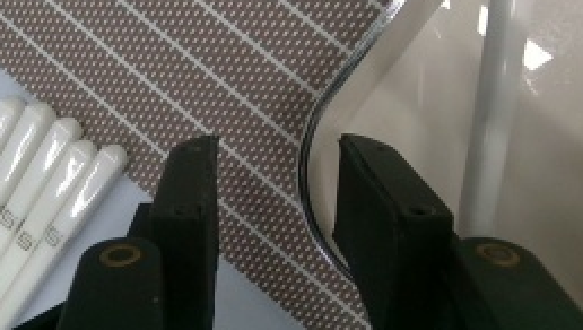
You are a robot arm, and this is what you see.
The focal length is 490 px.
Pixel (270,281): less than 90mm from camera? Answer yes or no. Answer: No.
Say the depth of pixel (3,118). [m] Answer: 0.128m.
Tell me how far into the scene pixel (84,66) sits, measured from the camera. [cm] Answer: 12.9cm.
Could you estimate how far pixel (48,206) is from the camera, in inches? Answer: 5.2in.
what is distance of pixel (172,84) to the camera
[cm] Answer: 12.7cm.
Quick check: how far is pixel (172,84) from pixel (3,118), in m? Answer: 0.049m.
